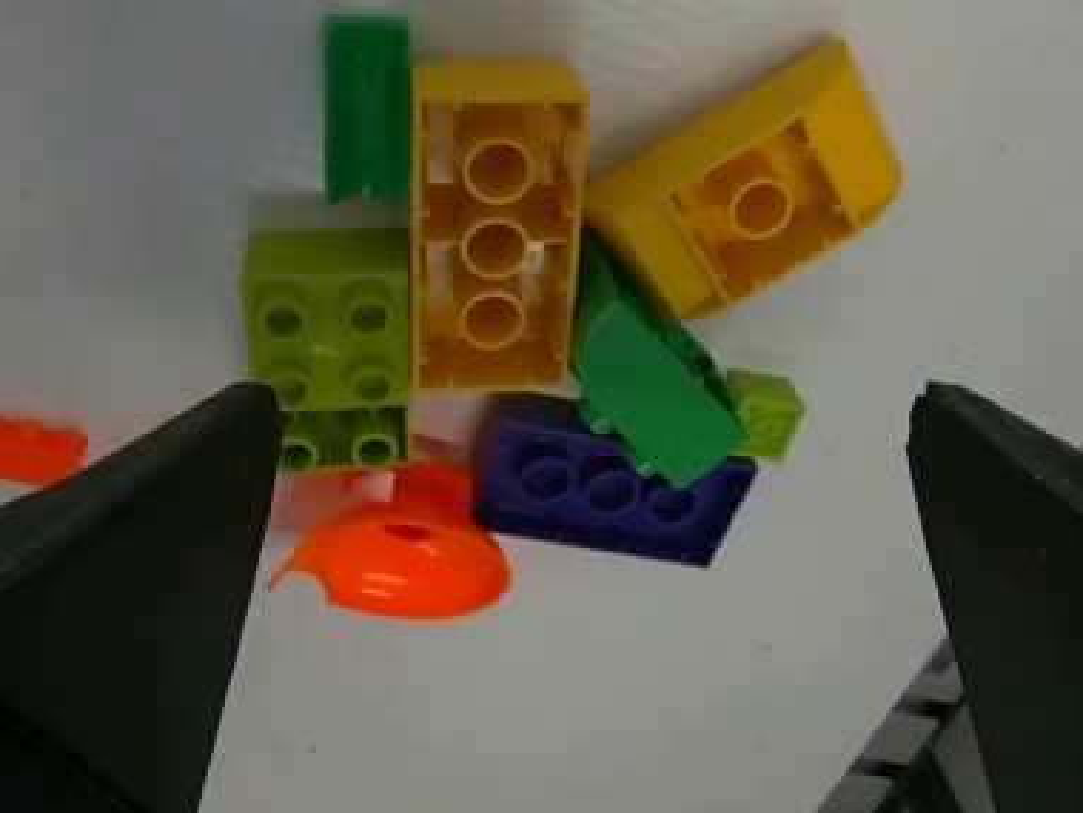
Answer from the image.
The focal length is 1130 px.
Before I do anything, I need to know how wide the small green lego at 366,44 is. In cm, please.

1.5 centimeters

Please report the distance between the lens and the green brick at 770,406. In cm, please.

25.3 centimeters

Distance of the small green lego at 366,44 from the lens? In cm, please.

20.7 centimeters

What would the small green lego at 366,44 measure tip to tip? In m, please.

0.032 meters

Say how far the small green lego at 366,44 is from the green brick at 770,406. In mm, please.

119 millimeters

